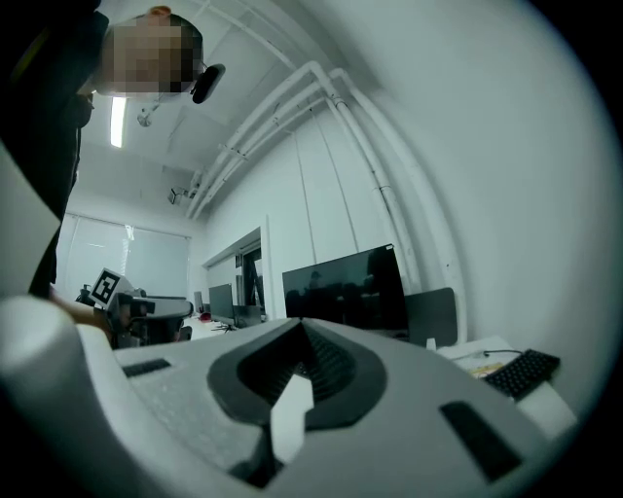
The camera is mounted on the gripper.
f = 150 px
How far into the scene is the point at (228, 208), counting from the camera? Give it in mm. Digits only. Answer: 2094
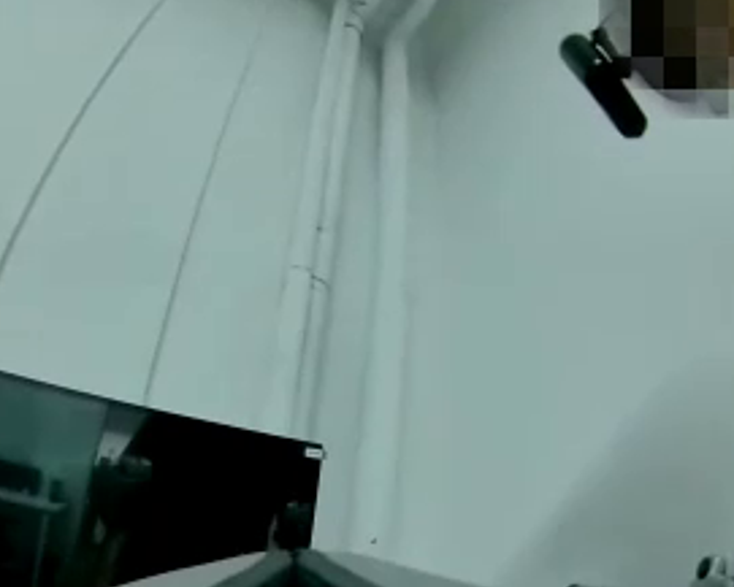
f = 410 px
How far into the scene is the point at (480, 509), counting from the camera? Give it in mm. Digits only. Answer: 802
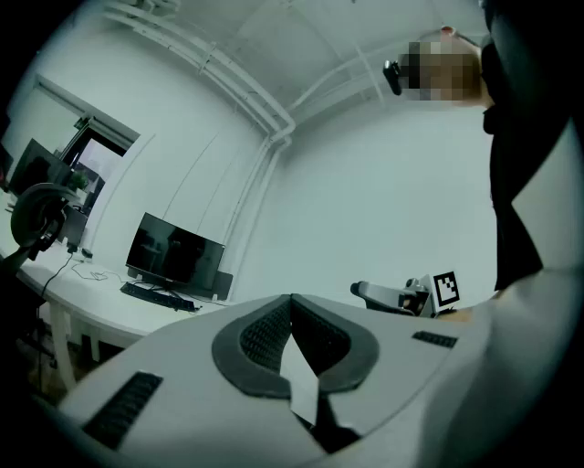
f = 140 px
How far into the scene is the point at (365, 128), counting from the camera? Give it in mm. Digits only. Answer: 1234
